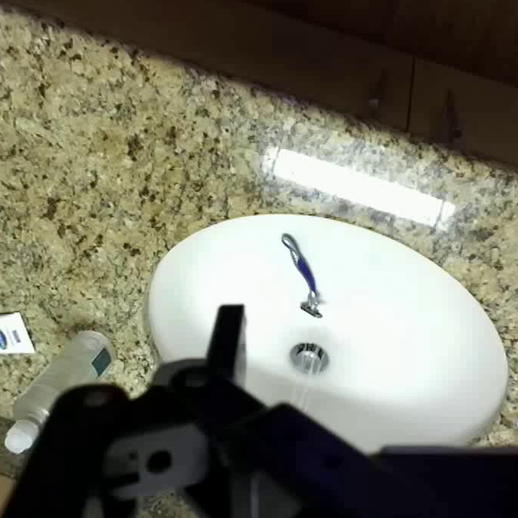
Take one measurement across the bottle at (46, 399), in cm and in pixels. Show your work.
Real size ≈ 15.9 cm
Endpoints: (5, 444), (105, 337)
Size in pixels = √((105 - 5)² + (444 - 337)²) = 146 px
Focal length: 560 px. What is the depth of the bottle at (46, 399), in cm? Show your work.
Distance from the camera = focal length × real size / size in pixels = 560 × 15.9 / 146 = 61.0 cm
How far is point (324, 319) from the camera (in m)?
0.64
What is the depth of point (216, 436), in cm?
9.8
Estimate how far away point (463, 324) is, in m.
0.58
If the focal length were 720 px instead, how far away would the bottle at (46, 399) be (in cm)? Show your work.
Distance from the camera = focal length × real size / size in pixels = 720 × 15.9 / 146 = 78.4 cm
